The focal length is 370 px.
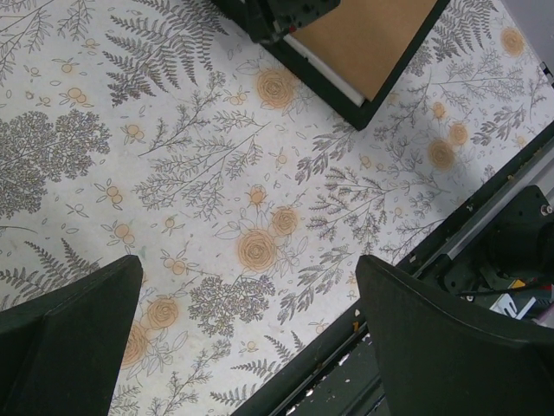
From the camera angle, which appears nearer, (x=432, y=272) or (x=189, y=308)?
(x=189, y=308)

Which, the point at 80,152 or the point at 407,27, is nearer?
the point at 80,152

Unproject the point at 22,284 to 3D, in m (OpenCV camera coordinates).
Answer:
(-0.211, 0.064, 0.294)

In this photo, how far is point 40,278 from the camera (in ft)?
0.982

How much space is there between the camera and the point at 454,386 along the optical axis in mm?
80

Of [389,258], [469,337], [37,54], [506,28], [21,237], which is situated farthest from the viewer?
[506,28]

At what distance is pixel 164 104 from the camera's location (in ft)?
1.158

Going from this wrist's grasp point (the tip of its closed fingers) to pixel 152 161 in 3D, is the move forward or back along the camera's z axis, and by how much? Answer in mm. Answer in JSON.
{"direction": "forward", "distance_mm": 194}

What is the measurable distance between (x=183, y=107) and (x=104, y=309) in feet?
0.936

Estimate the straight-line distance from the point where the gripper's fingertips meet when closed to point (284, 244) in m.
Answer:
0.231

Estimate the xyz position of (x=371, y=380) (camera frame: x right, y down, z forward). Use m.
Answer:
(0.099, 0.180, 0.392)

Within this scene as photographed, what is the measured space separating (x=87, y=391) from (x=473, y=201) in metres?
0.481

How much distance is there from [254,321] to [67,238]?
0.609ft

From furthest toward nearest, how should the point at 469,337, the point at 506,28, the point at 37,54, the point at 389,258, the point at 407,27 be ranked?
the point at 506,28, the point at 407,27, the point at 389,258, the point at 37,54, the point at 469,337

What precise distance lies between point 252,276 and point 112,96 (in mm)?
215

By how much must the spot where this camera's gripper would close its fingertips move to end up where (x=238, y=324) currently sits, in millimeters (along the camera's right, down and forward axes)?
(-26, 91, 203)

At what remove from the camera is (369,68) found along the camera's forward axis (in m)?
0.430

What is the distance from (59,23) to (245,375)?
36.9 centimetres

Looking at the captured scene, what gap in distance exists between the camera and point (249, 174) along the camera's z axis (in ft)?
1.229

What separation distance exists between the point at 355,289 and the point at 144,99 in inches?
11.31

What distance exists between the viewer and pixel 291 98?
0.401 m

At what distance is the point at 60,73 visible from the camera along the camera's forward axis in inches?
12.76

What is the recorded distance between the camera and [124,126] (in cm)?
33.8

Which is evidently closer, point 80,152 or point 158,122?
point 80,152

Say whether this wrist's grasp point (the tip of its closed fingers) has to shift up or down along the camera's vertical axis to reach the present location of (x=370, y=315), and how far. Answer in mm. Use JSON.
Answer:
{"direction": "down", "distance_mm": 18}

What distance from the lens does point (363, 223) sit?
16.26 inches

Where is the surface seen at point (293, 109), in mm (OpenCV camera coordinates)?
(16, -105, 400)
